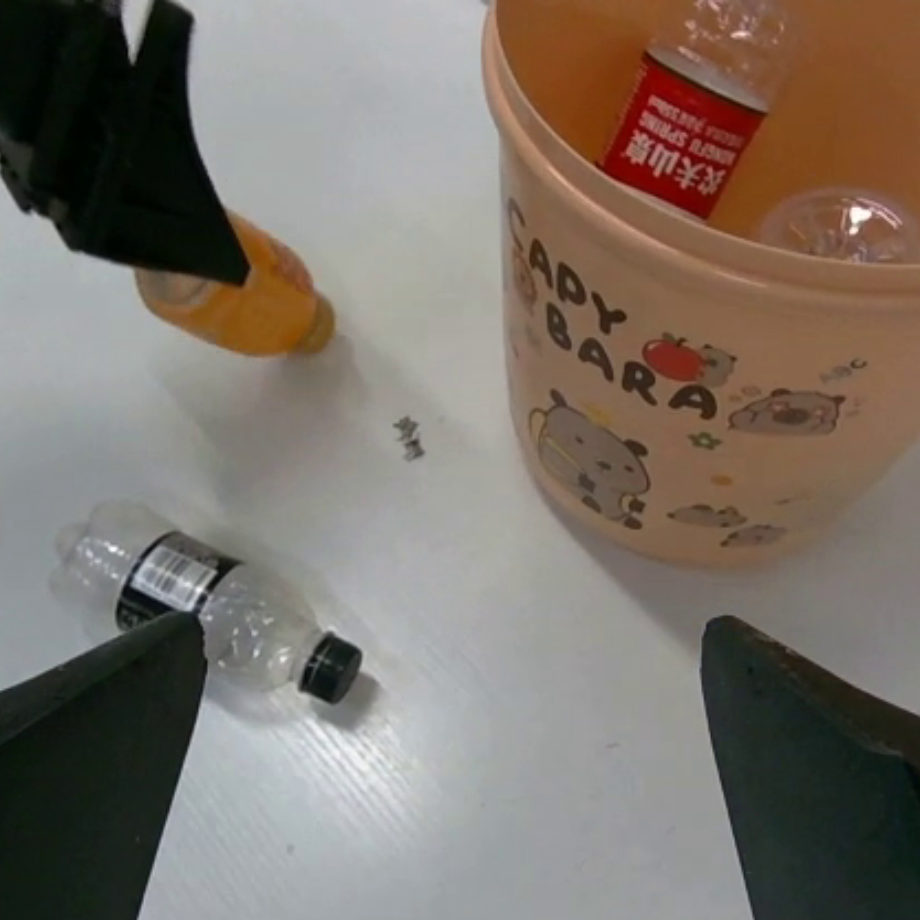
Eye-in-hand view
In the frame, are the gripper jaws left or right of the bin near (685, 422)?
Left.
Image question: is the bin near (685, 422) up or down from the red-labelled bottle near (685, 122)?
Down.
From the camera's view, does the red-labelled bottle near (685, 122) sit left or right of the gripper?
Right.
